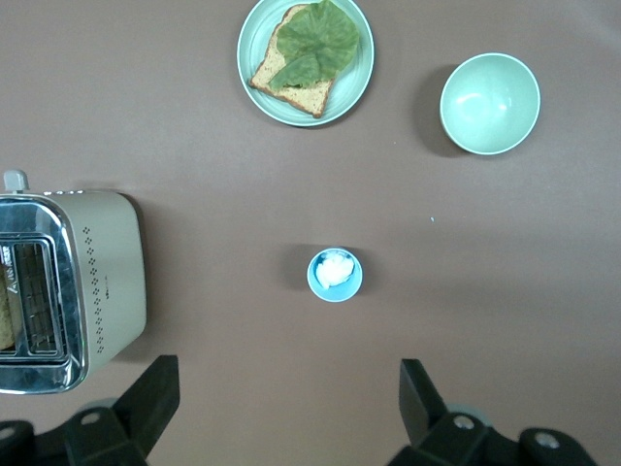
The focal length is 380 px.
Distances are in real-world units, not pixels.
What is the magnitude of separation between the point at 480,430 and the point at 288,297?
53.5 cm

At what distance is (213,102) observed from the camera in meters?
0.587

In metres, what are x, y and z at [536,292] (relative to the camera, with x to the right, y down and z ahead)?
(0.361, 0.090, 0.606)

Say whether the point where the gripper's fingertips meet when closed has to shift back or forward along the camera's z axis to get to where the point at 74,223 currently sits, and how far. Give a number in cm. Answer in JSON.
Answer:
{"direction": "forward", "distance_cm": 29.8}

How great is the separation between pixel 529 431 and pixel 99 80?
2.289 ft

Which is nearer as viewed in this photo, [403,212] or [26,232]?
[26,232]

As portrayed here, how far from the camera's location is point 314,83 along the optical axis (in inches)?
21.63

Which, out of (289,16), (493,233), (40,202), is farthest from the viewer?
(493,233)

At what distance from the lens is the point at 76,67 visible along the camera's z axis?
1.929 ft

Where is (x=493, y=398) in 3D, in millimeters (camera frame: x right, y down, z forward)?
(306, 274, 634)

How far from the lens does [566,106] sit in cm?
56.5

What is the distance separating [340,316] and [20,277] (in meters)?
0.448

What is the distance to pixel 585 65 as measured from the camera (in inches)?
21.88

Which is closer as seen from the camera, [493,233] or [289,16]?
[289,16]

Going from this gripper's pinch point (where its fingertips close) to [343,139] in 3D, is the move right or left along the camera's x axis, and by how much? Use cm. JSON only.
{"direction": "right", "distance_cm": 5.6}

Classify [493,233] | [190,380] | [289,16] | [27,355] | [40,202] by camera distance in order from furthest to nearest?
[190,380], [493,233], [289,16], [27,355], [40,202]

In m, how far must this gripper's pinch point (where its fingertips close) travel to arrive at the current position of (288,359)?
0.501

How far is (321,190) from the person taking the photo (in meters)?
0.600

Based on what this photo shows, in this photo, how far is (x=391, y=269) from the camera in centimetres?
61.3

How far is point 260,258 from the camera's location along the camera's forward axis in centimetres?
62.0

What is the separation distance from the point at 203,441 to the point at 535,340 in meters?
0.600

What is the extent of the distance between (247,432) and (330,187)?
45.3cm

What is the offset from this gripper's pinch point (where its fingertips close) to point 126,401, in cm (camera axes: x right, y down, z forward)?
(-4.8, -1.1, -4.8)

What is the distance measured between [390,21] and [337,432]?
2.218ft

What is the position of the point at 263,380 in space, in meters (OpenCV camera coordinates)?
(-0.087, 0.247, 0.649)

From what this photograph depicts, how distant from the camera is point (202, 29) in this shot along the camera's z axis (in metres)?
0.572

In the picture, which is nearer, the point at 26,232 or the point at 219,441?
the point at 26,232
